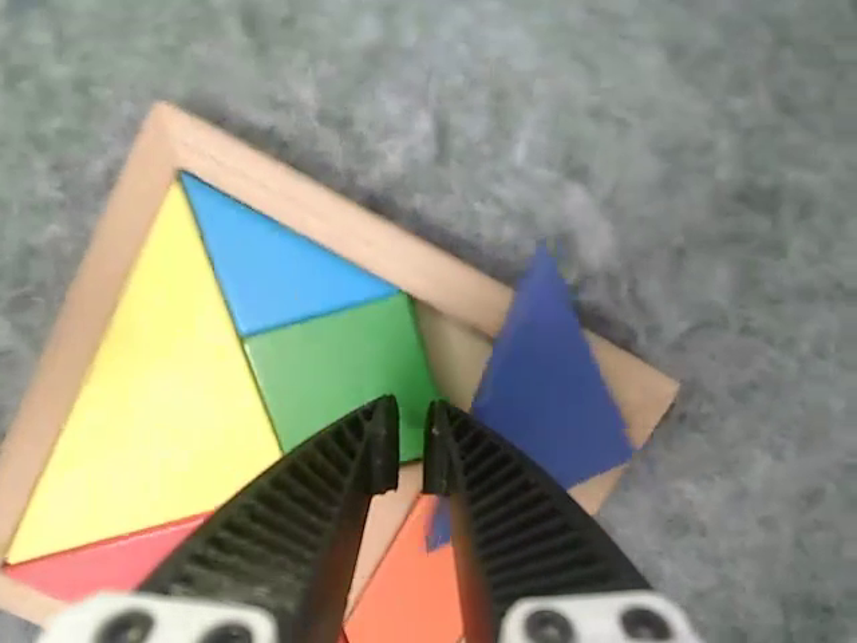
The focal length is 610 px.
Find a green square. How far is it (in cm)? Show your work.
Location: (319, 367)
Edge pixels: (270, 416), (428, 370)
Size in the image = √((428 − 270)² + (416 − 370)²) = 165 px
Physical size ≈ 3.5 cm
Depth = focal length × physical size ÷ size in the image = 610 × 3.5 ÷ 165 = 12.9 cm
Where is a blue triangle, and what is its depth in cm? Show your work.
Location: (277, 277)
Edge pixels: (237, 327), (290, 229)
Size in the image = √((290 − 237)² + (327 − 229)²) = 111 px
Physical size ≈ 2.3 cm
Depth = focal length × physical size ÷ size in the image = 610 × 2.3 ÷ 111 = 12.6 cm
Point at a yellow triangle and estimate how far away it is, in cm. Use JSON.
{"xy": [168, 432], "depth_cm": 13.3}
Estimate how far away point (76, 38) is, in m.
0.12
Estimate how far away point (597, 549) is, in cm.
8.6
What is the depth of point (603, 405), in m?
0.12
